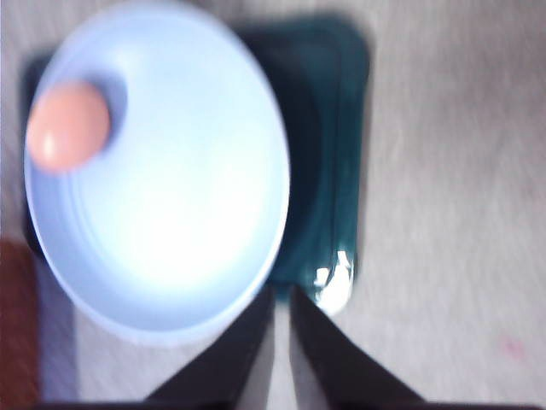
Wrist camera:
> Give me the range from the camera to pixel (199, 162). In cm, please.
23.9 cm
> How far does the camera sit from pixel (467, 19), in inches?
7.3 in
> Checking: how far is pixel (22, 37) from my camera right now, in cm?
29.2 cm
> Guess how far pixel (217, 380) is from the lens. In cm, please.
7.1 cm
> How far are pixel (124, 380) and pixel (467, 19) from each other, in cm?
31.7 cm
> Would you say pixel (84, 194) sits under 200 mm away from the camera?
no
